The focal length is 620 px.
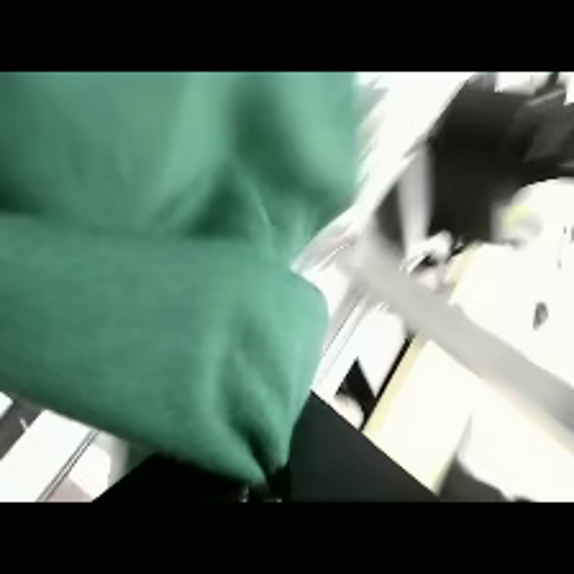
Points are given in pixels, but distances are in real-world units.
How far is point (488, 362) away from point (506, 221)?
8.03 inches

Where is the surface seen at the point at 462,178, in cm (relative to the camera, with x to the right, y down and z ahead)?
(16.9, -10.3, 53.2)

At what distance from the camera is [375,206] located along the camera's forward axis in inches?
20.31

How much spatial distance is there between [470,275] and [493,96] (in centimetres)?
32.1

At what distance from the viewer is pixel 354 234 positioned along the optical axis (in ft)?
1.64

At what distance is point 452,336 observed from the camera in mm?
420

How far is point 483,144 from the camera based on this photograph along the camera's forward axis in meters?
0.51

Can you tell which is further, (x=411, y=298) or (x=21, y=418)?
(x=411, y=298)

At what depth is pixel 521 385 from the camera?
0.39 meters

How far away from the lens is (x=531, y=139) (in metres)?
0.50

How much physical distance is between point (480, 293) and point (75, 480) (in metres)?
0.65

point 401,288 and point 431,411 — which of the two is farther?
point 431,411

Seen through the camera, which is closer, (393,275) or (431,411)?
(393,275)

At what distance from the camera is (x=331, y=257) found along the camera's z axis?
482mm

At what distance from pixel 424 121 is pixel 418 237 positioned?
0.388 feet

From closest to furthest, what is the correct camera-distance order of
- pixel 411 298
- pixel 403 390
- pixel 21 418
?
pixel 21 418
pixel 411 298
pixel 403 390

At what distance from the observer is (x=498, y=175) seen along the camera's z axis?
508 millimetres

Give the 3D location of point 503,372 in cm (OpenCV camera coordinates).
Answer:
(15.1, 4.9, 39.4)

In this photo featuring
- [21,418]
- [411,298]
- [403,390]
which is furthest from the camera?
[403,390]

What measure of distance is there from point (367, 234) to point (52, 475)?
0.31 meters

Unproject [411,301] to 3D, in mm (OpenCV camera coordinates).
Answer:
(104, 3, 447)

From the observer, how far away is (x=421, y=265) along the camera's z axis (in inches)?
26.05

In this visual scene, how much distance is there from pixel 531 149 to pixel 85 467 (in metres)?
0.41
